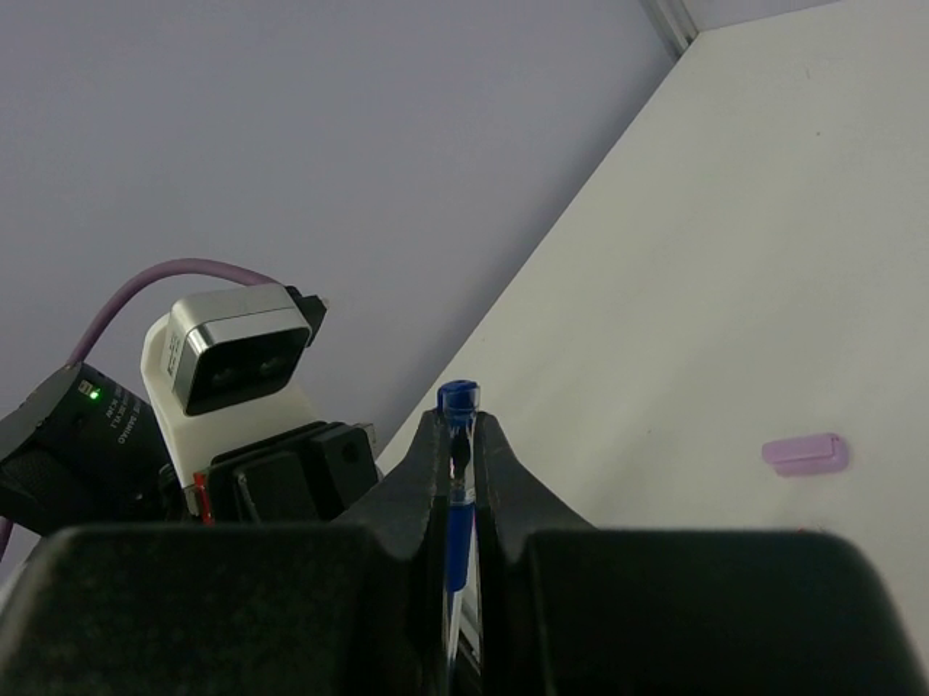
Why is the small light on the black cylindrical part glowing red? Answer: It's actually glowing green.
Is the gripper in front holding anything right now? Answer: Yes, a slim clear and blue object
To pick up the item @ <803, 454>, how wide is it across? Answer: 0.9 inches
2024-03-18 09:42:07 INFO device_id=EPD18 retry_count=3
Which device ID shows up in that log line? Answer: The device ID in the log line is EPD18.
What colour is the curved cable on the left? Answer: Dull purple
